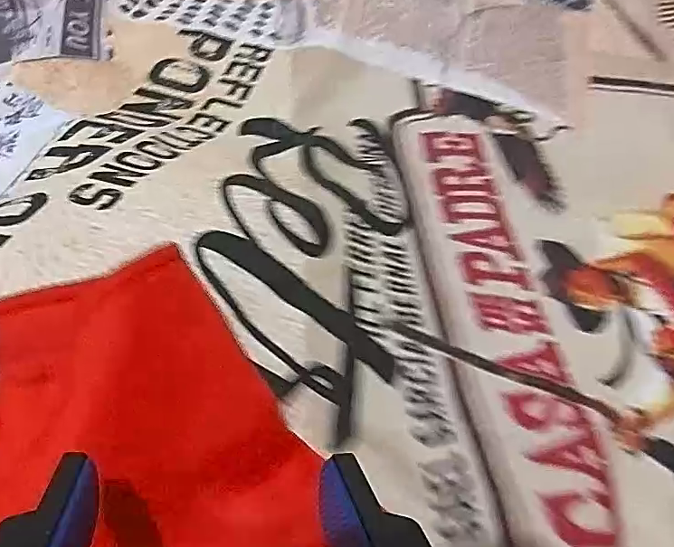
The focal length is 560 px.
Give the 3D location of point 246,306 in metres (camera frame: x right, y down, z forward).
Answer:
(-0.030, 0.011, 0.186)

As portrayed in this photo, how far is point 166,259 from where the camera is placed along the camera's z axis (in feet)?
0.460

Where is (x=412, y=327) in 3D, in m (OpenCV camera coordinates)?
(0.029, 0.020, 0.215)

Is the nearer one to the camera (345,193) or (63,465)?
(63,465)

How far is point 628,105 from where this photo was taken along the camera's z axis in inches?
13.55

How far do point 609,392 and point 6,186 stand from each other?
297 millimetres

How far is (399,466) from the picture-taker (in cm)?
15.6

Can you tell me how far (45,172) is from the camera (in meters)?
0.240

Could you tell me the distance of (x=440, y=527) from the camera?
0.139 meters

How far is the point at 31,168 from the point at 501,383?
0.240m

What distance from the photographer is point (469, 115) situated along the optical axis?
0.336 m

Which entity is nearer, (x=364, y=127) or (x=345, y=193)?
(x=345, y=193)

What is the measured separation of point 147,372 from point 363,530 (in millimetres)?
70

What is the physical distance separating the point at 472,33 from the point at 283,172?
190mm

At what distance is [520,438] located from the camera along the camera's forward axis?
0.596 feet

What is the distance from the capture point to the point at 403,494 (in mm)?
147

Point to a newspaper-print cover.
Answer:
(401, 167)

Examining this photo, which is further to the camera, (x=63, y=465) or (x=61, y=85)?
(x=61, y=85)
